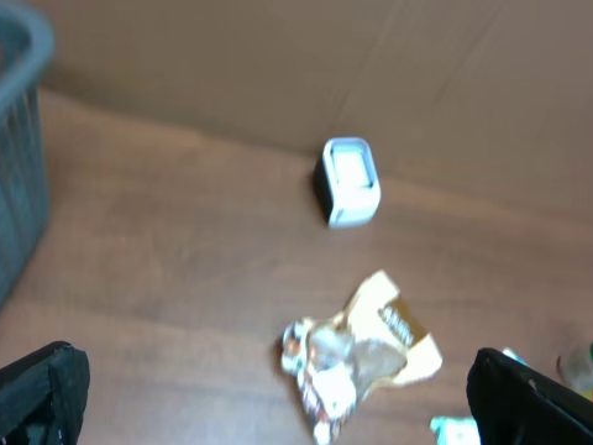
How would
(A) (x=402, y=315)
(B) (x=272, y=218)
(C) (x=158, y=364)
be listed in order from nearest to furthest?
1. (C) (x=158, y=364)
2. (A) (x=402, y=315)
3. (B) (x=272, y=218)

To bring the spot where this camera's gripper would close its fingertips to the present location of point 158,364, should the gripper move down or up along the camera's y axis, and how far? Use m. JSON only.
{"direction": "down", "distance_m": 0.138}

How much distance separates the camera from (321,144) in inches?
30.21

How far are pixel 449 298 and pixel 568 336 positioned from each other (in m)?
0.218

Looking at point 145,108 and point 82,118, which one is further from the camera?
point 145,108

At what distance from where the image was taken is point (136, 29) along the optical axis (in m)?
0.603

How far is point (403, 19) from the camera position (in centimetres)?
57.4

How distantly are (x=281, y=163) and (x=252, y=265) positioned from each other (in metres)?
0.222

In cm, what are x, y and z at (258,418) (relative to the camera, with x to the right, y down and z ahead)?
(-4.6, 23.4, 47.5)

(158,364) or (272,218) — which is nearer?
(158,364)

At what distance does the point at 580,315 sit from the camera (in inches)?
28.33

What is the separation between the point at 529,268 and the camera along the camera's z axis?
0.754 m

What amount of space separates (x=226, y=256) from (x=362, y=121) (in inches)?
13.51

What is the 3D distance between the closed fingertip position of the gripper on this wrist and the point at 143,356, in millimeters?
441

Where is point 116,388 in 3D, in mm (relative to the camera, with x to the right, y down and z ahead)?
(-207, 192, 448)

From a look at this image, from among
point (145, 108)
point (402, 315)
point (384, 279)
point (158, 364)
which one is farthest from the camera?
point (145, 108)

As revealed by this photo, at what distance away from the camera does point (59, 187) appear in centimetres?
57.6

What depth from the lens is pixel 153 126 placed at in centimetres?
69.8

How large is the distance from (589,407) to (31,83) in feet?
1.340

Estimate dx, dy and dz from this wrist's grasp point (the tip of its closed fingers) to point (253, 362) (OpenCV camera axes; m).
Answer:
(-0.049, 0.146, 0.416)

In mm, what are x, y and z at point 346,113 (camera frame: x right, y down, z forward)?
(86, -191, 707)

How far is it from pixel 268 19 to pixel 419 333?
1.628ft

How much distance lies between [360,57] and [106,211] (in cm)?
44.8

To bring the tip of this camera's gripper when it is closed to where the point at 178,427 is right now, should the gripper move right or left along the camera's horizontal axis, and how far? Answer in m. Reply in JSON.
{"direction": "left", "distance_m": 0.128}

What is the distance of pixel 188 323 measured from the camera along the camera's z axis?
0.516 metres

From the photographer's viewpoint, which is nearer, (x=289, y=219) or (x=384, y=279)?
(x=384, y=279)

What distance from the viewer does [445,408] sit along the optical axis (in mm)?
550
